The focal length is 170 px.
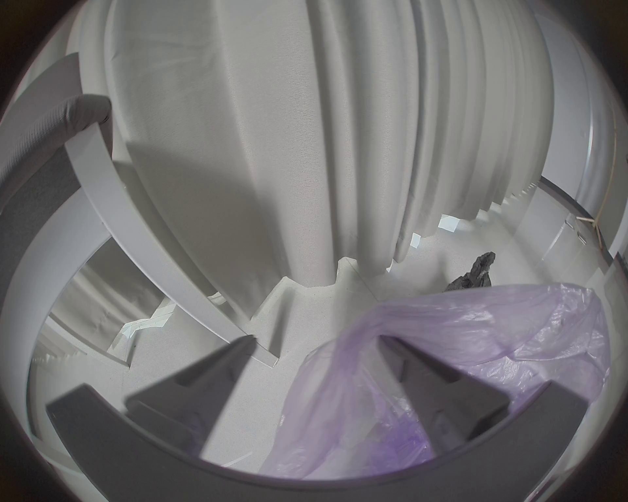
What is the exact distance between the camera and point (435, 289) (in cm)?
39.2

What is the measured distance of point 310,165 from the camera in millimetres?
231

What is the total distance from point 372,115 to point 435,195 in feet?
1.141

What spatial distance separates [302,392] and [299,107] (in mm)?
466

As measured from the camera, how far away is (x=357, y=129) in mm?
235

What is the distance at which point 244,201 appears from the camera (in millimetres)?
284

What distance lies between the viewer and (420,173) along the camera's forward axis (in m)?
0.277

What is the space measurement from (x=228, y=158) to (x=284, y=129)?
0.098 m

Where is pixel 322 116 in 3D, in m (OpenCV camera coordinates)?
(0.013, -0.181, 0.190)

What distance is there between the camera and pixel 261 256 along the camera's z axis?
14.44 inches

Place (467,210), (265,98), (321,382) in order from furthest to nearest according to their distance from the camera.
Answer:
(467,210)
(321,382)
(265,98)

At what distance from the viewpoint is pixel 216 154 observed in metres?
0.208

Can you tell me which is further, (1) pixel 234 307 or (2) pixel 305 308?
(2) pixel 305 308

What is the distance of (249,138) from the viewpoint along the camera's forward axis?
0.746 ft

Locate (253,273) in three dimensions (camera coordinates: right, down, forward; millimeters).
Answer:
(-131, 47, 360)

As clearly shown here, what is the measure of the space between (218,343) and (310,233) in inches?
14.29

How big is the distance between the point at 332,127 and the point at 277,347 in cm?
45.0

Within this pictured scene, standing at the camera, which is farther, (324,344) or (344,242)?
(344,242)

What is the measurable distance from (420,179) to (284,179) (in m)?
0.260

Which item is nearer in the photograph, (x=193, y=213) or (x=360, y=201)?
(x=193, y=213)

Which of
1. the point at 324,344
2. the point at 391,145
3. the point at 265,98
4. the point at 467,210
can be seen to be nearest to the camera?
the point at 265,98

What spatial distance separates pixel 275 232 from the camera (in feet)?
1.134

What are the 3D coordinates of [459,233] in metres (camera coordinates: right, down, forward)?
(0.570, -0.071, 0.532)
